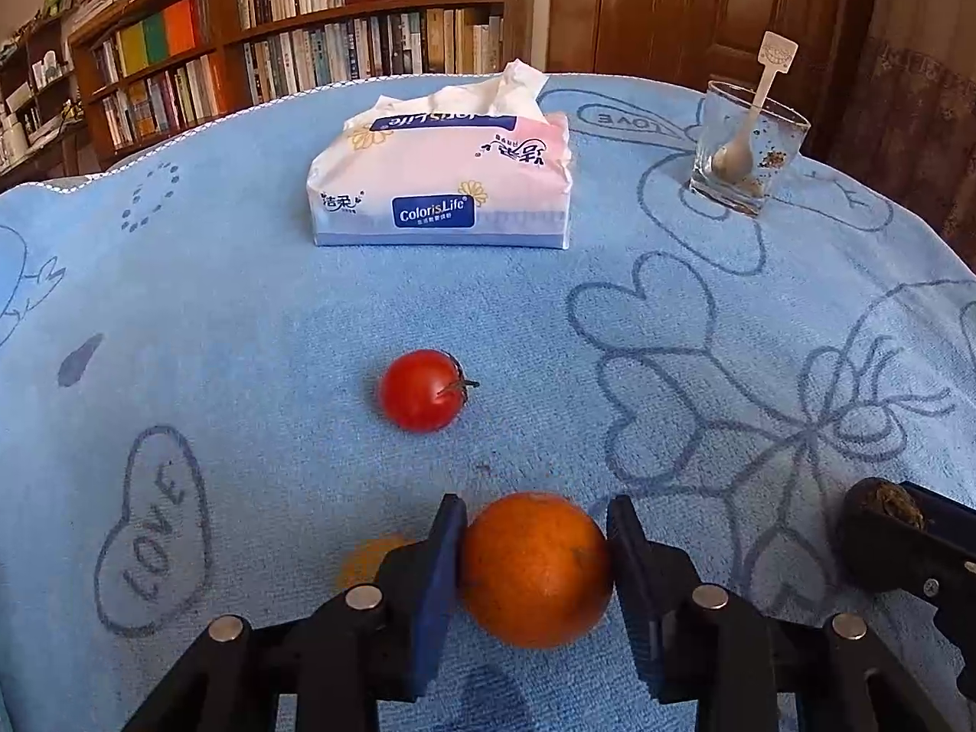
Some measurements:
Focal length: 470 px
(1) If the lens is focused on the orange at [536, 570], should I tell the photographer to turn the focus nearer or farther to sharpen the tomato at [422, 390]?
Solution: farther
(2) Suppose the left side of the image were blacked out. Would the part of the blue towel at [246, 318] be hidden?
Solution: yes
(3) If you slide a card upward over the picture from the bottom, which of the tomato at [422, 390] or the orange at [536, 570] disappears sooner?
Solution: the orange
